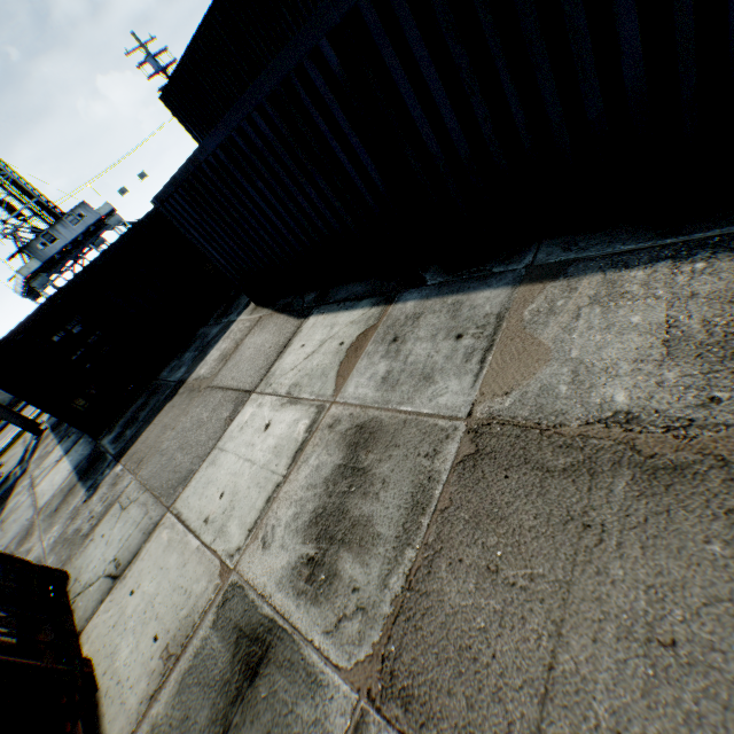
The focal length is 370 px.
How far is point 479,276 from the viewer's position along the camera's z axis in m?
4.48

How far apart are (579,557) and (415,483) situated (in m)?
1.29

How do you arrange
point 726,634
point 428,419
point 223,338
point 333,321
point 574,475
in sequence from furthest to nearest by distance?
point 223,338 > point 333,321 > point 428,419 > point 574,475 > point 726,634

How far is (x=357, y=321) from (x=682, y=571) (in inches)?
175

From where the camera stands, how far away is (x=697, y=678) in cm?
163

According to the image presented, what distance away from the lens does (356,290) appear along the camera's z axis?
6.31 m

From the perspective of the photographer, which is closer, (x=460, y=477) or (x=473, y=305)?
(x=460, y=477)

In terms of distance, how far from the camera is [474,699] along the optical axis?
2.02m

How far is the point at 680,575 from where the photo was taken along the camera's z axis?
6.11 feet

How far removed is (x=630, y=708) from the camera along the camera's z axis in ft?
5.52

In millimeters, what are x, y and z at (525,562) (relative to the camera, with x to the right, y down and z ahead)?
(990, 1219, 2287)

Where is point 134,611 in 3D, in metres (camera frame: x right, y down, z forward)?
(-2.66, 2.81, 4.21)

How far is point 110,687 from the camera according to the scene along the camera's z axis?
3668mm

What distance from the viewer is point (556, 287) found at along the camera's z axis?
3631 millimetres

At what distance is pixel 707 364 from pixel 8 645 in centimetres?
666

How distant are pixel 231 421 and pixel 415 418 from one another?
352 centimetres

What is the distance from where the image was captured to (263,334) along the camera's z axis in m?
7.58

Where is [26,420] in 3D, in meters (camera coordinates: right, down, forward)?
(-15.07, 2.36, 16.27)

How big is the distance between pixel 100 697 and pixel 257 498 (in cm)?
234

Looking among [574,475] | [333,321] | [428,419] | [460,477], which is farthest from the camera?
[333,321]

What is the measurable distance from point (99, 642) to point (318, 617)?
3270 millimetres

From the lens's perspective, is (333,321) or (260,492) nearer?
(260,492)

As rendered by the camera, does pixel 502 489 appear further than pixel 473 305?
No
